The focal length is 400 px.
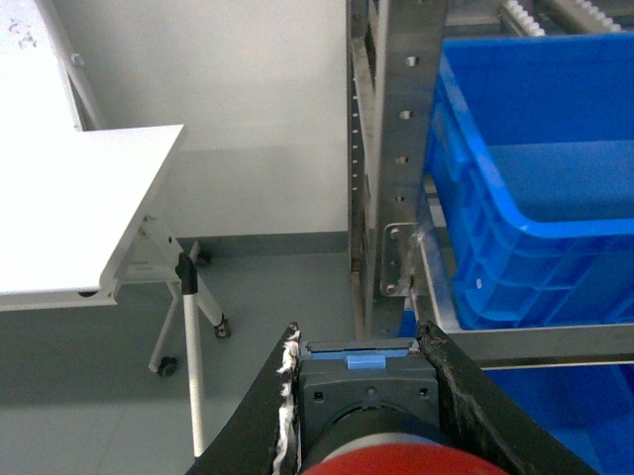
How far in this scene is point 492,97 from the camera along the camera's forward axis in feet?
1.773

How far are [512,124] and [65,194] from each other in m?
0.752

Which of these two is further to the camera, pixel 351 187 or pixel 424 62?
pixel 351 187

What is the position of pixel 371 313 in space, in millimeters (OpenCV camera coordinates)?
(66, 95, 582)

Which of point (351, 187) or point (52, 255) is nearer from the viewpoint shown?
point (52, 255)

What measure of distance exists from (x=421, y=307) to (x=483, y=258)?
135mm

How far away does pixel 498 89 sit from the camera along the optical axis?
0.532 metres

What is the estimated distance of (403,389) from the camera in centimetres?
8.1

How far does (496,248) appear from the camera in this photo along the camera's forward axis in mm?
343

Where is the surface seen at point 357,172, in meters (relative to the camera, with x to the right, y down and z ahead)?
(0.085, -0.209, 1.106)

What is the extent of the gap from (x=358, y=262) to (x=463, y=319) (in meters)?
0.917

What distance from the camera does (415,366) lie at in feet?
0.277

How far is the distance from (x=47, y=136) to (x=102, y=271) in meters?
0.525

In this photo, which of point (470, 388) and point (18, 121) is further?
point (18, 121)

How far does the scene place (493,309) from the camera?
39.3cm

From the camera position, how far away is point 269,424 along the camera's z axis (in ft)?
0.217

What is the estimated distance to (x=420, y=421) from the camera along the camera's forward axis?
78 mm
